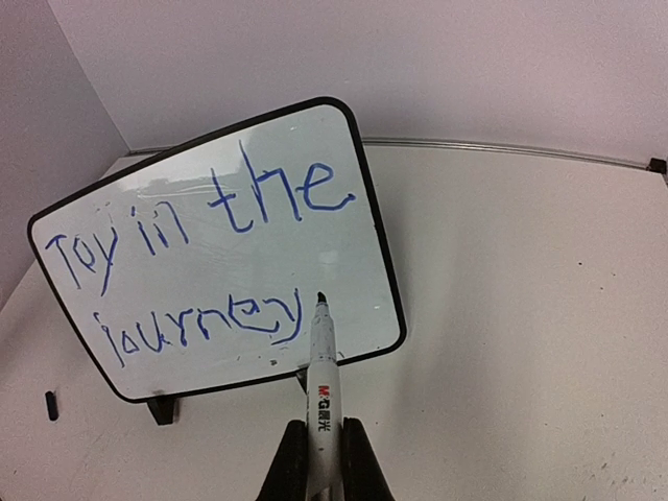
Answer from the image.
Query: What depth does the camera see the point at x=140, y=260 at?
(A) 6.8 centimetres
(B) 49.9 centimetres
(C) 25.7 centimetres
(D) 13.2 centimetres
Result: C
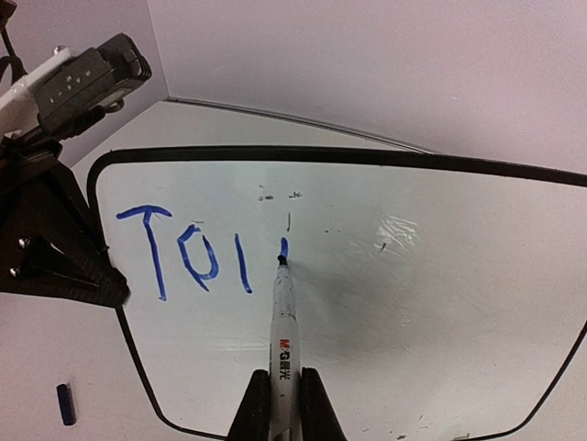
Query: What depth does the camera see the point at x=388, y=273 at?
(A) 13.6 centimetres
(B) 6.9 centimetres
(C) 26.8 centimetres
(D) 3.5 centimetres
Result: A
